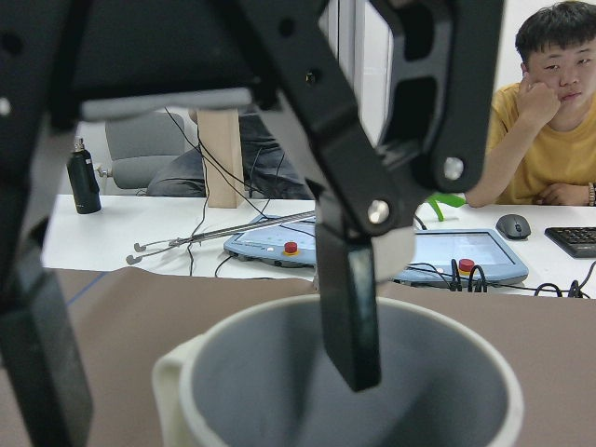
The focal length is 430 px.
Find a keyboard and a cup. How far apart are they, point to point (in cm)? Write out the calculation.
Keyboard: at (575, 239), depth ≈ 98.7 cm
Cup: at (255, 381), depth ≈ 14.0 cm
Gap across the image ≈ 65.0 cm
Depth gap = 98.7 − 14.0 = 84.7 cm
Distance = √(gap across the image² + depth gap²) = √(65.0² + 84.7²) = 106.8 cm
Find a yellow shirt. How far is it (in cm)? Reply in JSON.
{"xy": [560, 157], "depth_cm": 125.2}
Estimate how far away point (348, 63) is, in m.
0.524
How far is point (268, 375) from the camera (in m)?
0.143
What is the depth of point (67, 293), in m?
0.671
